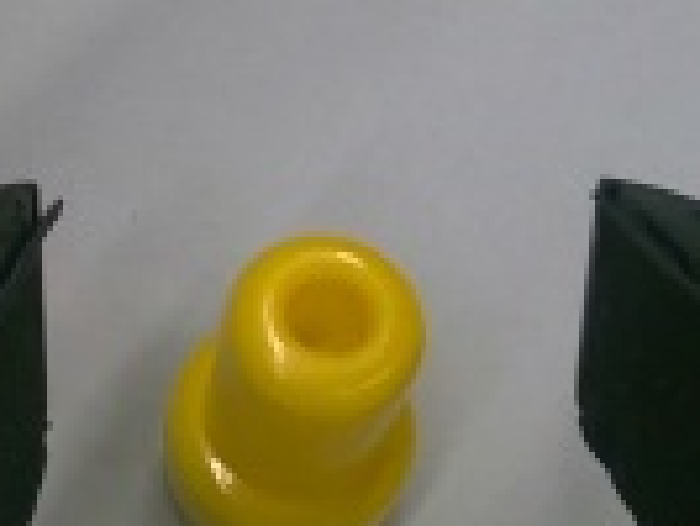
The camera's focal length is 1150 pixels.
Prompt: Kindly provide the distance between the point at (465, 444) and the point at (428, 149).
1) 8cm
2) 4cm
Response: 2

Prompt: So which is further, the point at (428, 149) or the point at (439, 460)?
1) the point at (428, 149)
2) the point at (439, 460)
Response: 1

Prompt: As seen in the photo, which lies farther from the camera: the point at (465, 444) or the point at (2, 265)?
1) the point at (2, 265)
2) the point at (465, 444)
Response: 2

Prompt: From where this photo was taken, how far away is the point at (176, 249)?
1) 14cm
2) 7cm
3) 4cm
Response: 1

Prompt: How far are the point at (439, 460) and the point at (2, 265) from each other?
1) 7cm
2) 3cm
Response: 1

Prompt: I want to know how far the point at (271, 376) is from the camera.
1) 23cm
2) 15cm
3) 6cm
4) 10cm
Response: 4

